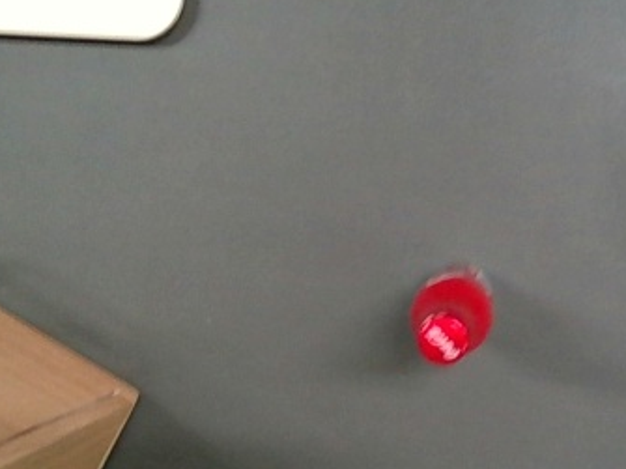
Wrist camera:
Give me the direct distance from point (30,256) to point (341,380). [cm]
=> 27.0 cm
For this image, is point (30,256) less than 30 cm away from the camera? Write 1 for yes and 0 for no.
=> 0
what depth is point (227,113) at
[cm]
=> 58.3 cm
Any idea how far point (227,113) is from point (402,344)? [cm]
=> 22.3 cm
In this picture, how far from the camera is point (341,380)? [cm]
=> 57.2 cm
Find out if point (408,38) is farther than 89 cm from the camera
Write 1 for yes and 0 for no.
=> 0
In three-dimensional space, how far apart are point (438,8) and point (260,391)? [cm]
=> 32.5 cm
